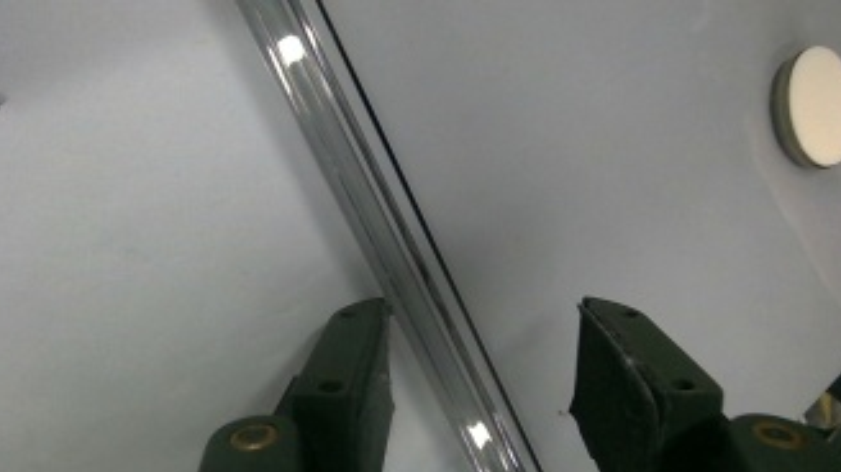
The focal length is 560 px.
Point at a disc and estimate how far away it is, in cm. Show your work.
Location: (819, 106)
Edge pixels: (814, 47), (814, 168)
Size in the image = 168 − 47 = 121 px
Real size ≈ 3.6 cm
Depth = focal length × real size ÷ size in the image = 560 × 3.6 ÷ 121 = 16.7 cm
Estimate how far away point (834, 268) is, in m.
0.177
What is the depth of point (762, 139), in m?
0.159
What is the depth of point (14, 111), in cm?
8.0
